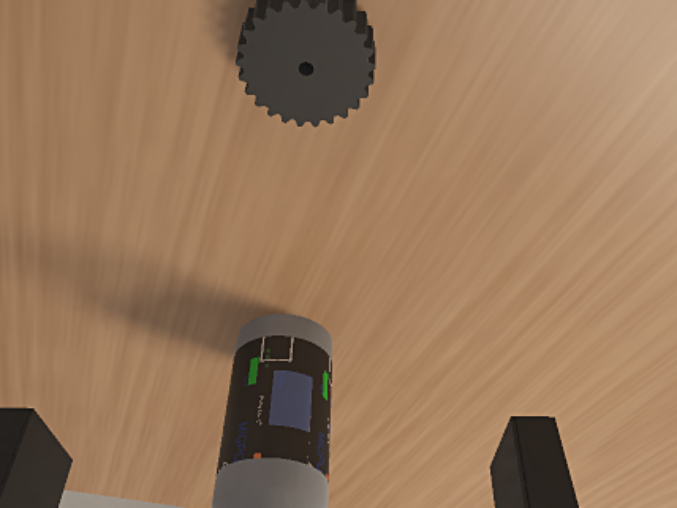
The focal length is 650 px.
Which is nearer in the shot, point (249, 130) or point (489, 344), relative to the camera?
point (249, 130)

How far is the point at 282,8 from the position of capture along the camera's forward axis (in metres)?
0.215

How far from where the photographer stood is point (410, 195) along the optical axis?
0.293m

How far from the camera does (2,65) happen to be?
9.88 inches

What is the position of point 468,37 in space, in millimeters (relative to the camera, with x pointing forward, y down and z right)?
(237, -79, 48)

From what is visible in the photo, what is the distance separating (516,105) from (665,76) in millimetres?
56

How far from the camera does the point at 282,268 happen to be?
33.1 centimetres

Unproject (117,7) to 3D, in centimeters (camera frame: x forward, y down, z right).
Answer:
(23.3, -8.7, -7.8)

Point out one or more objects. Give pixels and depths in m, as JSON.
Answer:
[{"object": "bottle", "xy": [274, 459], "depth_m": 0.299}, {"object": "gear", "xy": [306, 53], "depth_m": 0.226}]

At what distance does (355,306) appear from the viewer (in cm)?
35.2

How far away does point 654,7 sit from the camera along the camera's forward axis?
0.227 metres

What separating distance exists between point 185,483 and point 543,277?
13.70 inches

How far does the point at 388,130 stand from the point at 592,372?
0.225 metres

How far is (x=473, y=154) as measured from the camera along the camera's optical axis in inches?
10.86

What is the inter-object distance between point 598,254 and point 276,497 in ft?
0.639

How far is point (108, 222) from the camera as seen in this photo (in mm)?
310
